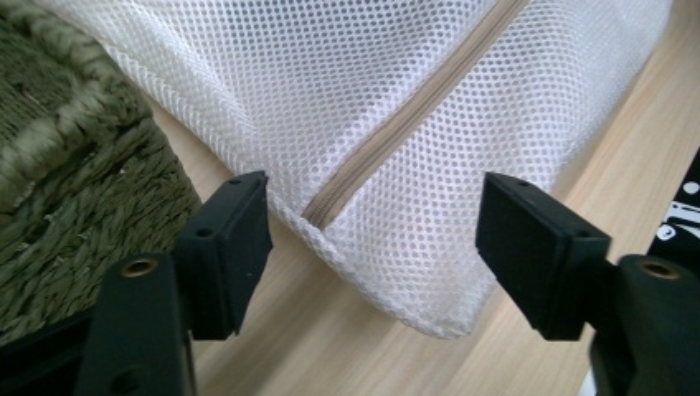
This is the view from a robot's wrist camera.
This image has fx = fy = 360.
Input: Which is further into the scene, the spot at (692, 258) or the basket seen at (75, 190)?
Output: spot at (692, 258)
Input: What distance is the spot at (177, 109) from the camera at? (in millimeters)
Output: 184
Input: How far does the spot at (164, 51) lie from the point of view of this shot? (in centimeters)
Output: 18.3
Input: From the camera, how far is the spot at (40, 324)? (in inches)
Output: 3.5
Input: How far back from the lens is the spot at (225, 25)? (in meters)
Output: 0.185
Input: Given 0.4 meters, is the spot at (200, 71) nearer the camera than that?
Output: yes
